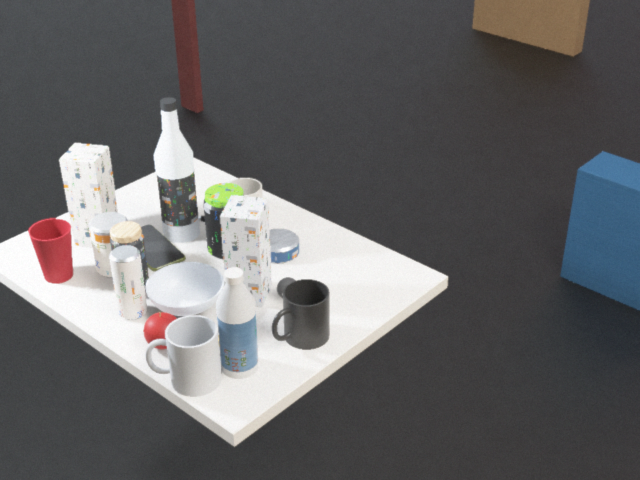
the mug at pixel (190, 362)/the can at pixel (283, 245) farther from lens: the can
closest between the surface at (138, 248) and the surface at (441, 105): the surface at (138, 248)
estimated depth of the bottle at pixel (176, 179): 183 centimeters
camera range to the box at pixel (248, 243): 165 centimeters
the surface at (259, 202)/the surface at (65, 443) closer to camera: the surface at (259, 202)
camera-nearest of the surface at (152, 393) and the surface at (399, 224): the surface at (152, 393)
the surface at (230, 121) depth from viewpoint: 401 centimeters
